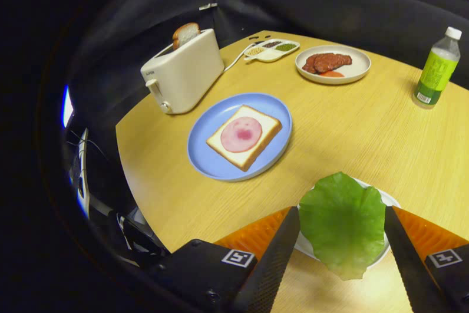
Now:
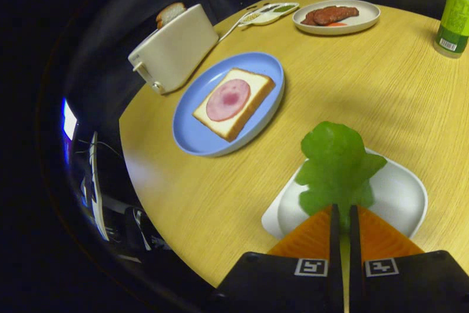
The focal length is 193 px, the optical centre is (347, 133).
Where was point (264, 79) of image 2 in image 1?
[274, 121]
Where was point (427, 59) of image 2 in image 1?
[405, 111]
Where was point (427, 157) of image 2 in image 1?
[399, 190]
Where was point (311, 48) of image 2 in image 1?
[311, 95]
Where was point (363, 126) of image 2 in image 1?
[350, 169]
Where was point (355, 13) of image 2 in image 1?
[349, 61]
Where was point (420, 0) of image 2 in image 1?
[409, 45]
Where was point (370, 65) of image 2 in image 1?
[359, 116]
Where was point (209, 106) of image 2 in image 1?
[223, 138]
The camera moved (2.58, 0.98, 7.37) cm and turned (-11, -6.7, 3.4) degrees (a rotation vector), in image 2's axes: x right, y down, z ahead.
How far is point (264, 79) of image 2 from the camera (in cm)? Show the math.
Match in image 1: (274, 121)
Lens distortion: too large to triangulate
Estimated depth: about 25.0 cm
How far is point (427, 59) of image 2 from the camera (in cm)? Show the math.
Match in image 1: (405, 111)
Lens distortion: too large to triangulate
Estimated depth: about 29.6 cm
